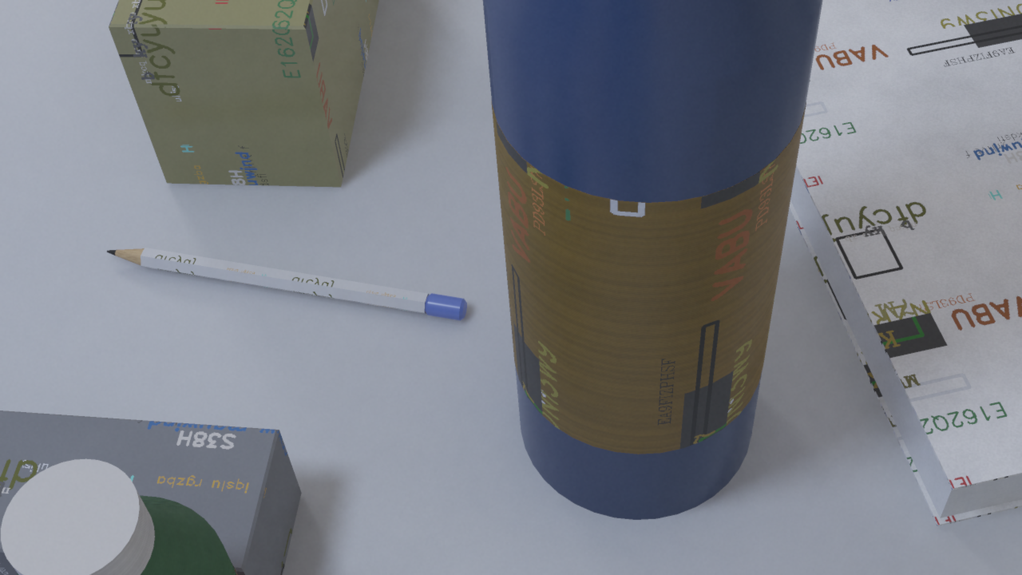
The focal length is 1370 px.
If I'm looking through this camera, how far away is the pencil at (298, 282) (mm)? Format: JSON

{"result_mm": 484}

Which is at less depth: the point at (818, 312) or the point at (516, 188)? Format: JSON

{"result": "point at (516, 188)"}

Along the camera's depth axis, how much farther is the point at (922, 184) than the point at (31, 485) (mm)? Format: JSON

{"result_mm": 171}

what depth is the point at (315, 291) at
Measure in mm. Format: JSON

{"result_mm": 484}

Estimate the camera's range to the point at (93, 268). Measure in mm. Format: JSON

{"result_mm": 502}

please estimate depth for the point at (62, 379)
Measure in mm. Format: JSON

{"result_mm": 472}

